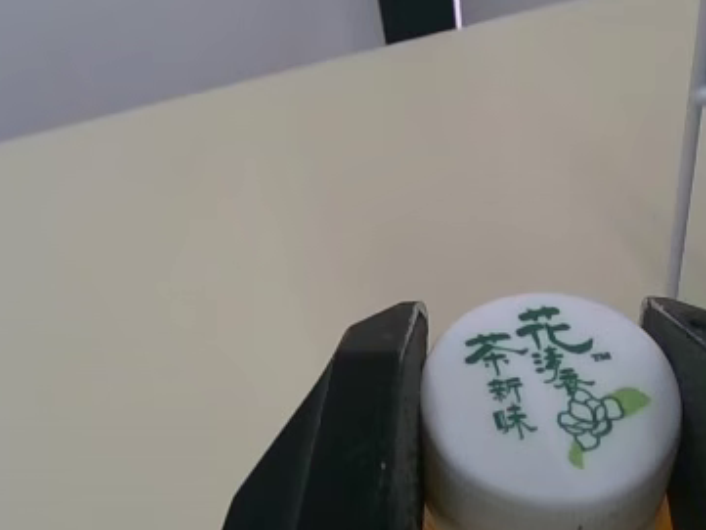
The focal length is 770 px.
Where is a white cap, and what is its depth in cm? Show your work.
Pixel: (552, 397)
Edges: (425, 439), (677, 439)
Apparent size = 677 - 425 = 252 px
Physical size ≈ 2.6 cm
Distance = focal length × physical size / apparent size = 770 × 2.6 / 252 = 7.9 cm
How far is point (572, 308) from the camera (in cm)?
9.4
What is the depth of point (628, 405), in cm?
8.1
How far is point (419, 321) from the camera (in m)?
0.094
